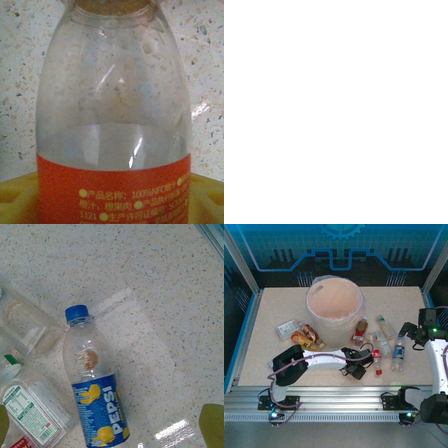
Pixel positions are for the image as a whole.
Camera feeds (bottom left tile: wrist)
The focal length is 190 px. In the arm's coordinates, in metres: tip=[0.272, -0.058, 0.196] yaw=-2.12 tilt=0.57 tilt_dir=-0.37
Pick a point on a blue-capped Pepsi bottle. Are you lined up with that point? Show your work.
Blue-capped Pepsi bottle: at (92, 394)
Going straight down, the gripper lands at: (116, 382)
Gap right in the picture ≈ -0.026 m
Gap up in the picture ≈ -0.011 m
Picture right, in the arm's axes = (cos(yaw), sin(yaw)) = (cos(-2.12), sin(-2.12)) = (-0.522, -0.853)
Picture up, in the arm's axes = (-sin(yaw), cos(yaw)) = (0.853, -0.522)
Move = gap right × picture right + gap up × picture up = -0.026 × (-0.522, -0.853) + (-0.011) × (0.853, -0.522) = (0.004, 0.028) m
Target = tip + move = (0.272, -0.058) + (0.004, 0.028) = (0.276, -0.030) m
Distance to move = √(0.004² + 0.028²) = 0.028 m
Lined up (within 0.02 m)? 0.028 ≥ 0.02, so no
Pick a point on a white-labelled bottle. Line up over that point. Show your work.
White-labelled bottle: at (30, 412)
Going straight down, the gripper lands at: (116, 382)
Gap right in the picture ≈ -0.100 m
Gap up in the picture ≈ -0.033 m
Picture right, in the arm's axes = (cos(yaw), sin(yaw)) = (cos(-2.12), sin(-2.12)) = (-0.522, -0.853)
Picture up, in the arm's axes = (-sin(yaw), cos(yaw)) = (0.853, -0.522)
Move = gap right × picture right + gap up × picture up = -0.100 × (-0.522, -0.853) + (-0.033) × (0.853, -0.522) = (0.024, 0.103) m
Target = tip + move = (0.272, -0.058) + (0.024, 0.103) = (0.296, 0.045) m
Distance to move = √(0.024² + 0.103²) = 0.106 m
Lined up before moving (within 0.02 m)? 0.106 ≥ 0.02, so no
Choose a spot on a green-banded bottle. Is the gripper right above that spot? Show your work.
Green-banded bottle: at (10, 313)
Going straight down, the gripper lands at: (116, 382)
Gap right in the picture ≈ -0.132 m
Gap up in the picture ≈ 0.089 m
Picture right, in the arm's axes = (cos(yaw), sin(yaw)) = (cos(-2.12), sin(-2.12)) = (-0.522, -0.853)
Picture up, in the arm's axes = (-sin(yaw), cos(yaw)) = (0.853, -0.522)
Move = gap right × picture right + gap up × picture up = -0.132 × (-0.522, -0.853) + 0.089 × (0.853, -0.522) = (0.145, 0.066) m
Target = tip + move = (0.272, -0.058) + (0.145, 0.066) = (0.417, 0.008) m
Distance to move = √(0.145² + 0.066²) = 0.159 m
Lined up (within 0.02 m)? 0.159 ≥ 0.02, so no
